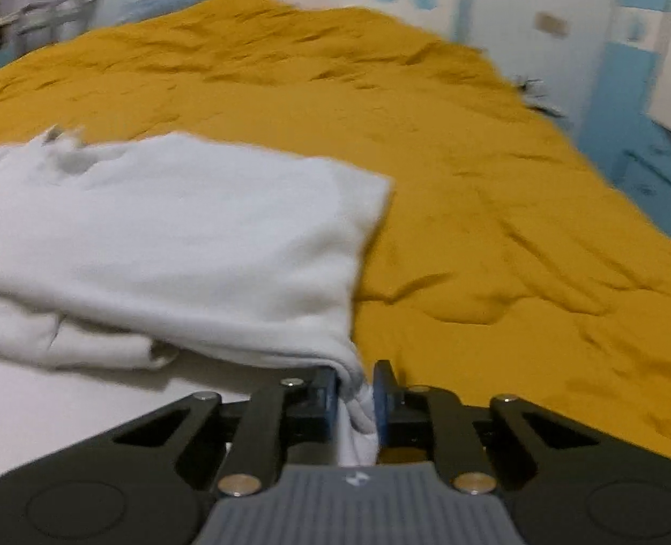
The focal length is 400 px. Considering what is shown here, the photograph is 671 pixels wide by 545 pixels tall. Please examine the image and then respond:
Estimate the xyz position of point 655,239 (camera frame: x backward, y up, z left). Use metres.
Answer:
(-0.317, 0.035, -0.331)

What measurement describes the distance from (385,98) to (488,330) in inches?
22.11

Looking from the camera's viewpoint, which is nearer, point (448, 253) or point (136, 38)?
point (448, 253)

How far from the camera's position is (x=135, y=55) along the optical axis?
91.0cm

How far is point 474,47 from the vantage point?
4.486 feet

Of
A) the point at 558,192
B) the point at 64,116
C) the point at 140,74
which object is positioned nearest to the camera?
the point at 558,192

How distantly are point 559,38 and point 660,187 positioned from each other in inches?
31.71

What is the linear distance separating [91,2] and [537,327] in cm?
219.0

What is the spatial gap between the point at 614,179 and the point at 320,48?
1.309 meters

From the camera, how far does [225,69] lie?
2.633ft

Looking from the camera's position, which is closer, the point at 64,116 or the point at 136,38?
the point at 64,116

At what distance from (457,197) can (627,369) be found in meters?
0.194

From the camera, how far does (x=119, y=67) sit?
0.821 meters

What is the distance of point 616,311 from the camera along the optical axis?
0.679ft

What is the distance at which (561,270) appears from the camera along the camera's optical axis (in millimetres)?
235

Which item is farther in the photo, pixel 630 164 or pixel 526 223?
pixel 630 164

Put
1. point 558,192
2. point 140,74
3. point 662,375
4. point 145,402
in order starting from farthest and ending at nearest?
1. point 140,74
2. point 558,192
3. point 662,375
4. point 145,402

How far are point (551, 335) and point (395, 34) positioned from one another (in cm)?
119.1

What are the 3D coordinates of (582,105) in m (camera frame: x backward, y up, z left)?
(-1.493, 0.791, -1.144)

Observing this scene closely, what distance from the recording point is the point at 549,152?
1.721 ft

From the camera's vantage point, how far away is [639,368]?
16.9cm

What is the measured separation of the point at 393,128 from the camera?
47.5 cm

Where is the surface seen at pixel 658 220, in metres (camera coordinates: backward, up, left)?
(-1.098, 0.192, -1.172)
